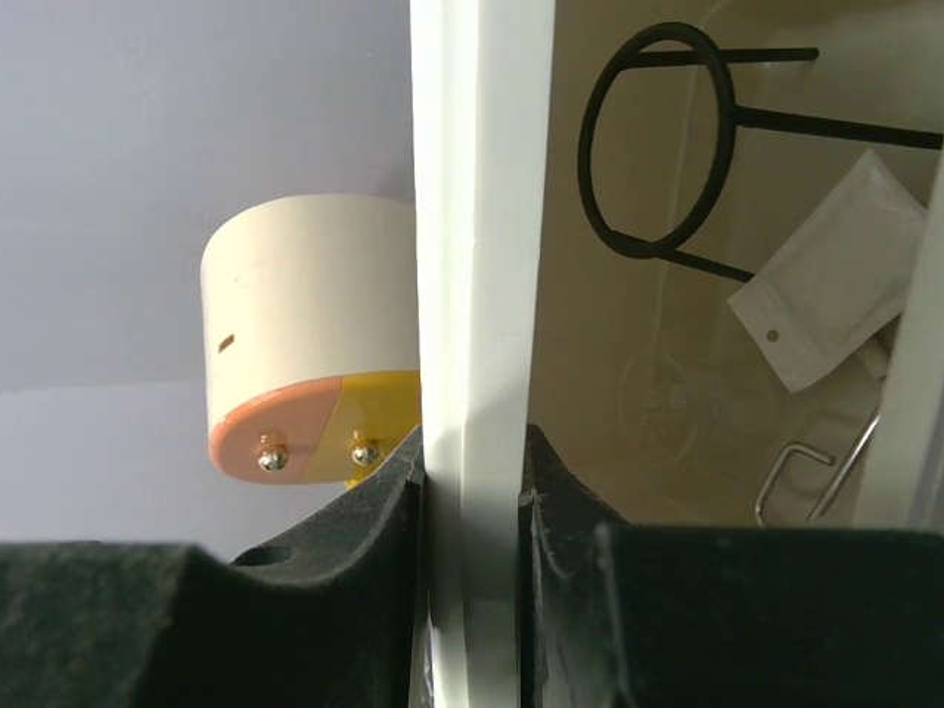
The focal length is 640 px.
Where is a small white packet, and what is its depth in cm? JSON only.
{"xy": [829, 275], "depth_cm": 29.4}
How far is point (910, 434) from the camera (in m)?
0.138
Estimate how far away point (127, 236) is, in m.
0.637
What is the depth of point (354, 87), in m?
0.529
